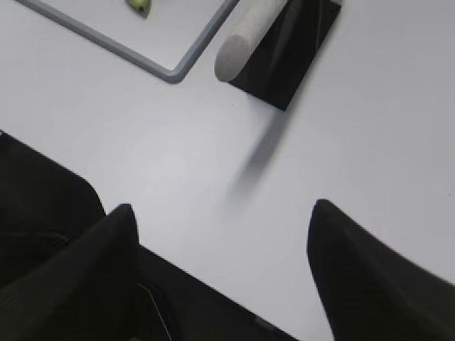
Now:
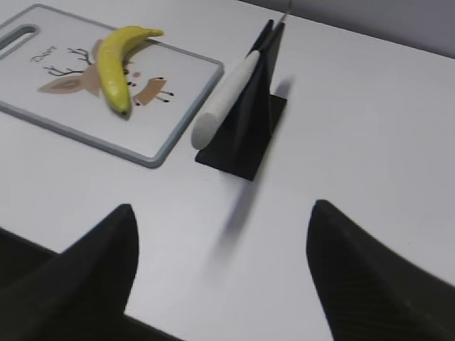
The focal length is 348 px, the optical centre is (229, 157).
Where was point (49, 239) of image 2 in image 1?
[56, 154]
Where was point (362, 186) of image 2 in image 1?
[415, 129]
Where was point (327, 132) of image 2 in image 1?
[387, 55]
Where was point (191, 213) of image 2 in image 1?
[211, 142]
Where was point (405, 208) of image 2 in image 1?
out of view
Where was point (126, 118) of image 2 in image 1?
[144, 16]
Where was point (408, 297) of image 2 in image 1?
on the gripper
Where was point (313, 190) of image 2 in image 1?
[355, 129]
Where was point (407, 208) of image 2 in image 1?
out of view
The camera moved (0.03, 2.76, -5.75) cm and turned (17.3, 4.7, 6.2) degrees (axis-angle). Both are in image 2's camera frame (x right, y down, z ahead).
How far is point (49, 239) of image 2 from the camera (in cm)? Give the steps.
Match in image 1: (56, 154)
Lens distortion: small
Corrected for the turn = (56, 154) rotated by (-17.3, -4.7, -6.2) degrees = (15, 287)
Parallax in y = 287 − 239 = 48 px
Pixels from centre = 287 − 157 = 130 px
Depth = (focal length × move down − pixels from centre × move ahead) ÷ parallax = (348 × 2.76 − 130 × (-5.75)) ÷ 48 = (960.48 − (-747.5)) ÷ 48 = 1707.98 ÷ 48 = 35.6 cm
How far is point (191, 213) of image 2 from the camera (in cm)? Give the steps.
Match in image 1: (211, 142)
Lens distortion: small
Corrected for the turn = (211, 142) rotated by (-17.3, -4.7, -6.2) degrees = (185, 253)
Parallax in y = 253 − 213 = 40 px
Pixels from centre = 253 − 157 = 96 px
Depth = (focal length × move down − pixels from centre × move ahead) ÷ parallax = (348 × 2.76 − 96 × (-5.75)) ÷ 40 = (960.48 − (-552)) ÷ 40 = 1512.48 ÷ 40 = 37.8 cm
